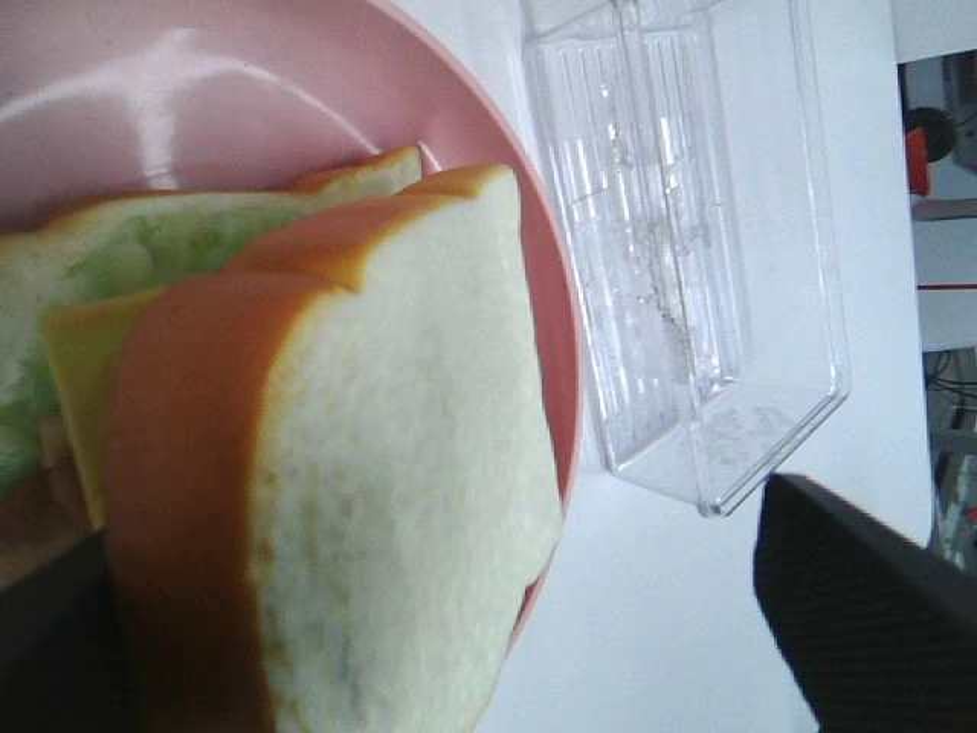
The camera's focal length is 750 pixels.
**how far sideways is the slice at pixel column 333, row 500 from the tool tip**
18 millimeters to the left

